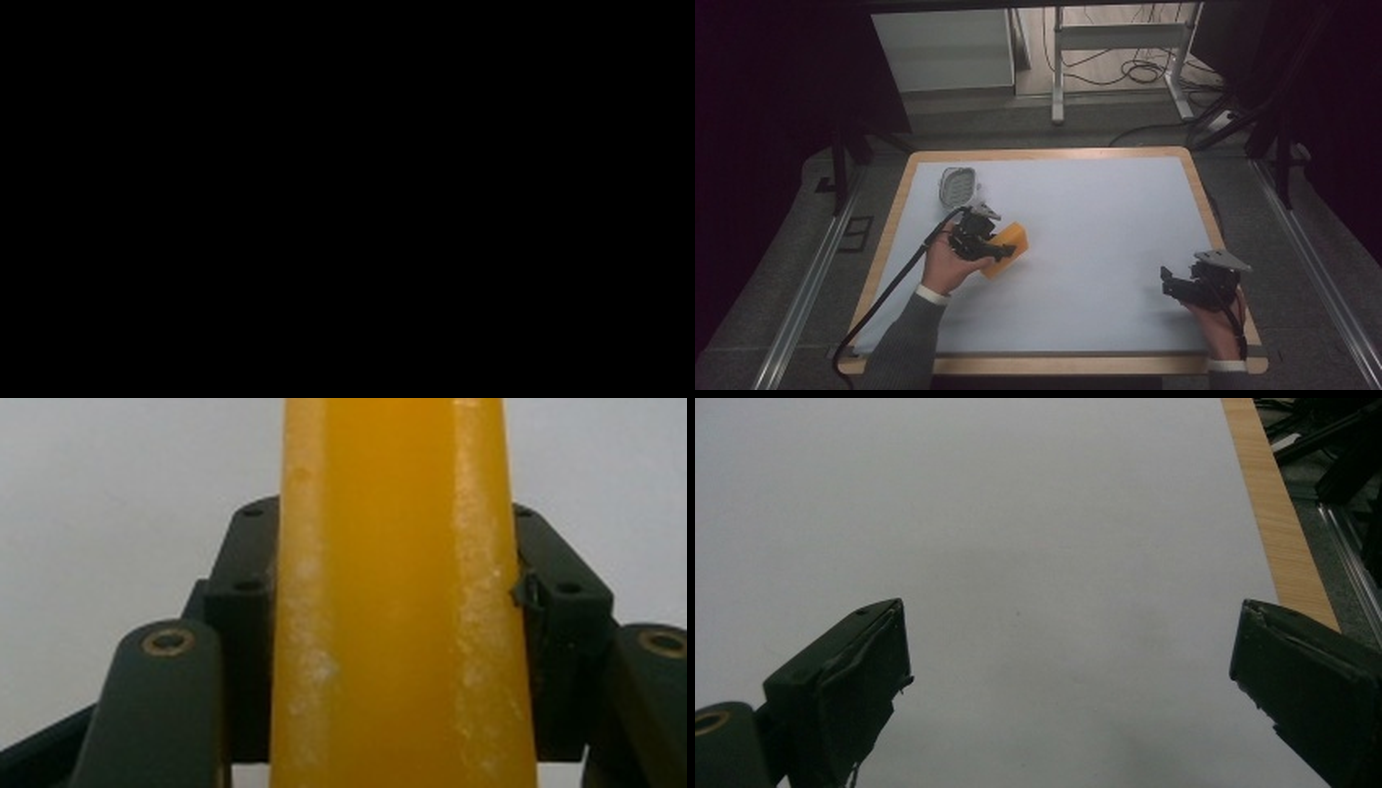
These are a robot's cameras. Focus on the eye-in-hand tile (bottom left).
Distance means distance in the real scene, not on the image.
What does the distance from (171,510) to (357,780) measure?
13.9cm

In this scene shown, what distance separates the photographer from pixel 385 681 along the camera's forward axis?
0.251 ft

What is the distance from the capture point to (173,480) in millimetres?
193

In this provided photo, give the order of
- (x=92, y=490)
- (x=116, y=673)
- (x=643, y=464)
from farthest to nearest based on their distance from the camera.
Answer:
(x=643, y=464), (x=92, y=490), (x=116, y=673)

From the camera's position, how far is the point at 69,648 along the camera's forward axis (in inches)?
6.96

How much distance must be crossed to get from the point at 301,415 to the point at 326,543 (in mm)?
21

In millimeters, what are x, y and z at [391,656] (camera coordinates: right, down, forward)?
(6, 8, 78)

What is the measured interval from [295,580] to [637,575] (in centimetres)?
15.8

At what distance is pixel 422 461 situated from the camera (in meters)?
0.087

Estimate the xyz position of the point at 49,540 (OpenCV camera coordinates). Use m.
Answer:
(-0.089, -0.016, 0.184)

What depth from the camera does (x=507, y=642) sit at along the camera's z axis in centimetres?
7.9

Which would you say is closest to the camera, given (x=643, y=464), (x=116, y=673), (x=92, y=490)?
(x=116, y=673)

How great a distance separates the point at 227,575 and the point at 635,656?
0.054 m

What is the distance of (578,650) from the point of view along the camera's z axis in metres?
0.081

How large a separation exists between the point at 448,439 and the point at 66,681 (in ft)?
0.445

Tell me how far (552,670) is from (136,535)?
0.142 m

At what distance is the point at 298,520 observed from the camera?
83mm

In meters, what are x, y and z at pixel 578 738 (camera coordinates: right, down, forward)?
(0.033, 0.020, 0.087)

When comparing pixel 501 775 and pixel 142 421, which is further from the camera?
pixel 142 421

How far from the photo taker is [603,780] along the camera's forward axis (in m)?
0.079

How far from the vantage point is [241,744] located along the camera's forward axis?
0.282 feet

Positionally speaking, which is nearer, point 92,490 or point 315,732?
point 315,732

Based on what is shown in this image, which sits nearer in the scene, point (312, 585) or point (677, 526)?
point (312, 585)
